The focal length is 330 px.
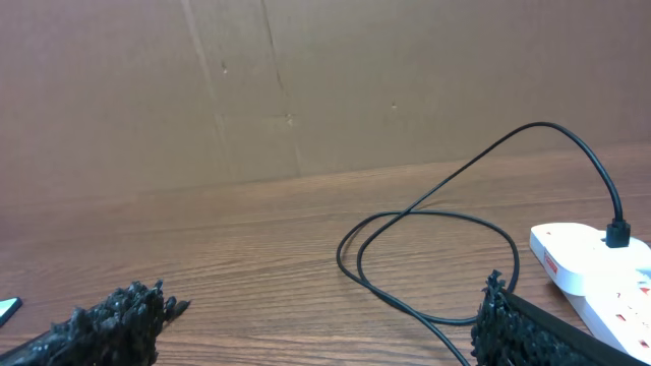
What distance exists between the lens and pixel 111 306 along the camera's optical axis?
7.5 centimetres

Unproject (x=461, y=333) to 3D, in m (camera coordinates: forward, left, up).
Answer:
(0.287, -0.121, -0.134)

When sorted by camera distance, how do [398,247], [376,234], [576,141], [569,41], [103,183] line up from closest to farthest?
[576,141], [398,247], [376,234], [569,41], [103,183]

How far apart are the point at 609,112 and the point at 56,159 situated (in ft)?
3.596

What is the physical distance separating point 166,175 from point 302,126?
0.327 metres

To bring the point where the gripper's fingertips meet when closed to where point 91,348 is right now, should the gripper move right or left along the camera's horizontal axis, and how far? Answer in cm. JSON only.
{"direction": "left", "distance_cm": 4.7}

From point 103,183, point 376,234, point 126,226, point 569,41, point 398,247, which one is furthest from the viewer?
point 103,183

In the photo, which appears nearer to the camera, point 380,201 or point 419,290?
point 419,290

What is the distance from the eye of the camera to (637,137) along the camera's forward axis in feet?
1.791

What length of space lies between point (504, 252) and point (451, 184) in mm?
177

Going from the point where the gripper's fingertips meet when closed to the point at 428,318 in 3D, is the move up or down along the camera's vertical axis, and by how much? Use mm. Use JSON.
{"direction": "down", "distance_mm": 93}

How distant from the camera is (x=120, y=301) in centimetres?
7.7

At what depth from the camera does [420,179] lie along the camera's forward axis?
56.2 centimetres

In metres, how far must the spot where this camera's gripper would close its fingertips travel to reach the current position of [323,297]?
0.276

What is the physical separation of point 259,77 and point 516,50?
429mm

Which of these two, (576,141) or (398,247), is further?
(398,247)

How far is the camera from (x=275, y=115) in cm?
62.5

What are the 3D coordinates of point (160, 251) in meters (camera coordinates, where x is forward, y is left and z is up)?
(0.502, 0.248, -0.107)

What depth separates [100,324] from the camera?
6.9 centimetres

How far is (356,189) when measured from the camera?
1.879 ft

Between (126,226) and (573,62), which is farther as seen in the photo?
(126,226)

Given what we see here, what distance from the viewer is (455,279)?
0.347m

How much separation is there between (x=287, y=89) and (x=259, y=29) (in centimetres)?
11.0

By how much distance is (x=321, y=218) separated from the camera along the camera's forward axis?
50.7 cm

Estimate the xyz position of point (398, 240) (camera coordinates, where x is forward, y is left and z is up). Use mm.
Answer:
(424, -97, -76)

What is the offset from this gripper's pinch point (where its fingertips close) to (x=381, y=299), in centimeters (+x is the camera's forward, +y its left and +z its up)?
(24.4, -6.1, -8.6)

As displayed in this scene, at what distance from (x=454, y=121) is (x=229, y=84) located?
41.3cm
